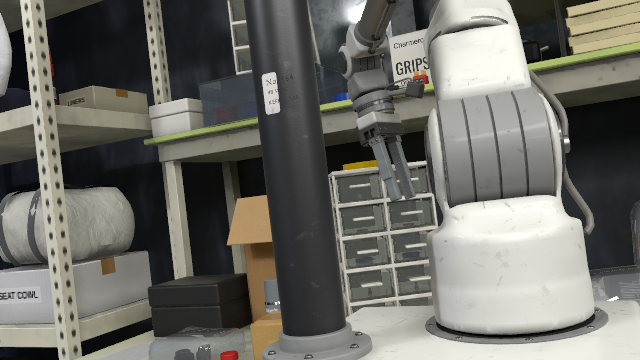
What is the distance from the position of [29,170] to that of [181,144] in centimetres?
108.8

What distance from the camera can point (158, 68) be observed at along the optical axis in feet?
5.460

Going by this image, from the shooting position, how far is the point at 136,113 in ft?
5.205

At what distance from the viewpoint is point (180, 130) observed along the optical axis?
4.966ft

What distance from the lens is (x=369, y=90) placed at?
37.91 inches

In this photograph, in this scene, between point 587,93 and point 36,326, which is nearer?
point 587,93

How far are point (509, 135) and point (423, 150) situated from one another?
1.138 metres

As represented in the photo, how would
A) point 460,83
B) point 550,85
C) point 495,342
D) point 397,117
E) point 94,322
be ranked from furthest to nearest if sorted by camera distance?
1. point 94,322
2. point 550,85
3. point 397,117
4. point 460,83
5. point 495,342

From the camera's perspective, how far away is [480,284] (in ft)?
1.465

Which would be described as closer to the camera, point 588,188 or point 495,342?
point 495,342

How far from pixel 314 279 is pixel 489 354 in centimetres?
13.8

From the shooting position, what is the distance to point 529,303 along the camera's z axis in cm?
43.4

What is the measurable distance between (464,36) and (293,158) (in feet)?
0.642

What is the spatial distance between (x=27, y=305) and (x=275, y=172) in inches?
47.09

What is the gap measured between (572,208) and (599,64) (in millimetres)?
455

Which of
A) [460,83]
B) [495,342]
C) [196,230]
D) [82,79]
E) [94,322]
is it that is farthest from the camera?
[82,79]

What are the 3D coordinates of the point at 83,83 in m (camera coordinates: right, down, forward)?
(-0.874, -0.357, 2.129)

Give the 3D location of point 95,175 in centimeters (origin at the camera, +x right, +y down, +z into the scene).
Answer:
(-82.4, -1.7, 211.6)

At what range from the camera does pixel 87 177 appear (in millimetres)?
2134

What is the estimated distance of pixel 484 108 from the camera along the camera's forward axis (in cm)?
46.6

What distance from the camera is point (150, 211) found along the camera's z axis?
2007 mm

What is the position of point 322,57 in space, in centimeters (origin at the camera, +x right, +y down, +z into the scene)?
(0.8, -37.4, 175.9)

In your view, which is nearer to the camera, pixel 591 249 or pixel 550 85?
pixel 550 85
